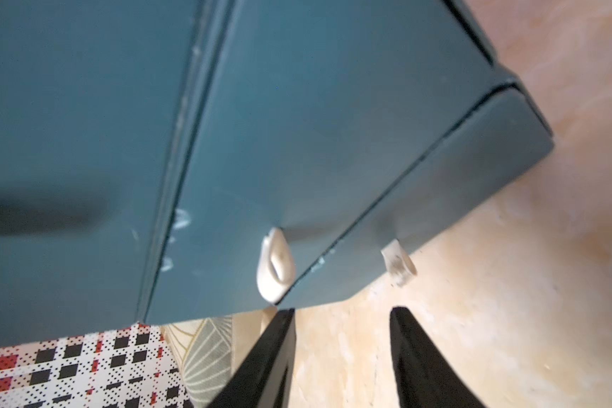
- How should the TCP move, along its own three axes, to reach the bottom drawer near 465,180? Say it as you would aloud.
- right by sixty millimetres, up by forty-one millimetres, forward by forty-three millimetres
